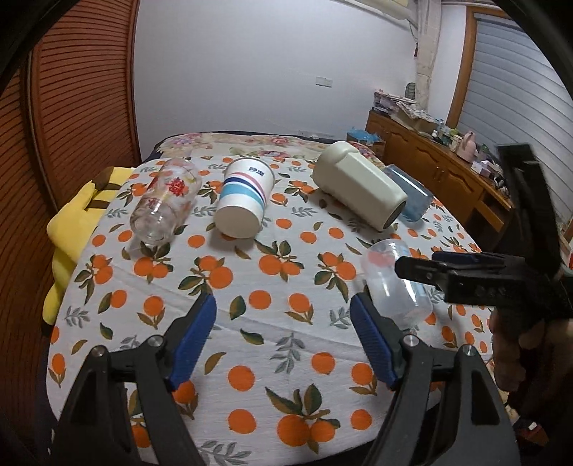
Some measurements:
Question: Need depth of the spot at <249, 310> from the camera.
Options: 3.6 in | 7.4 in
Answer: 7.4 in

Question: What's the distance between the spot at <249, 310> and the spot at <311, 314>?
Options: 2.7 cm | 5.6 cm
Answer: 5.6 cm

